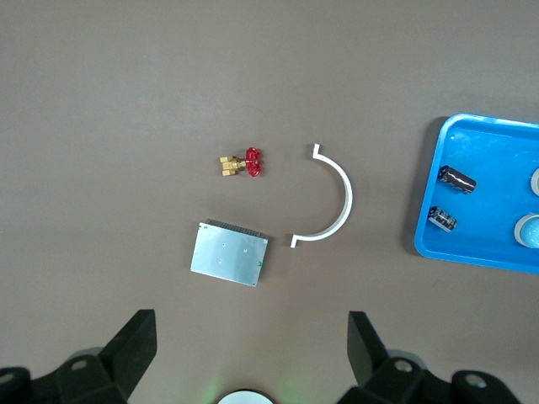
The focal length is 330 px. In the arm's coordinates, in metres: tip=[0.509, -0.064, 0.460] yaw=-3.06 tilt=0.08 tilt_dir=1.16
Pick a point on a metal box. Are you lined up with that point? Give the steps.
Metal box: pixel (229, 252)
Where the gripper would land: (276, 199)
Error right in the image ≈ -0.087 m
Error up in the image ≈ -0.093 m
Image right, in the arm's axes = (cos(yaw), sin(yaw)) = (cos(-3.06), sin(-3.06)) = (-0.997, -0.082)
Image up, in the arm's axes = (-sin(yaw), cos(yaw)) = (0.082, -0.997)
Move = error right × image right + error up × image up = -0.087 × (-0.997, -0.082) + (-0.093) × (0.082, -0.997) = (0.079, 0.100) m
New position = tip + move = (0.509, -0.064) + (0.079, 0.100) = (0.588, 0.036) m
Length of the move = √(0.079² + 0.100²) = 0.127 m
Lined up (within 0.02 m)? 0.127 ≥ 0.02, so no
